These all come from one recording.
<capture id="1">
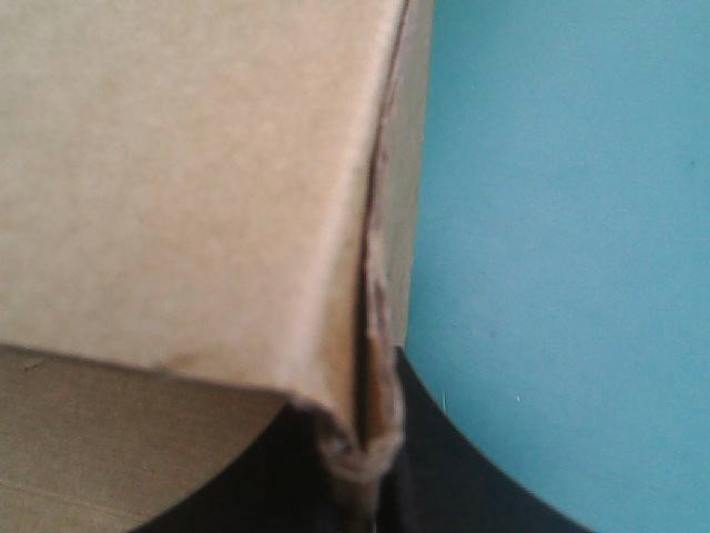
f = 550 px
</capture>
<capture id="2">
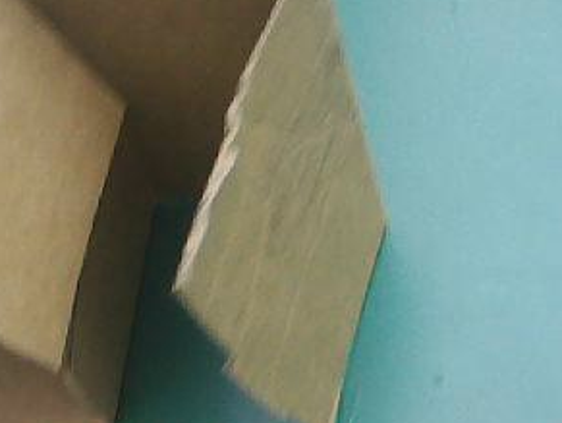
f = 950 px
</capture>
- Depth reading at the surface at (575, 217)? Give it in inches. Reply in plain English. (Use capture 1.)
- 10 in from the camera.
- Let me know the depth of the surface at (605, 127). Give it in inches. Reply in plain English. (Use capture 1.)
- It's about 11 in away.
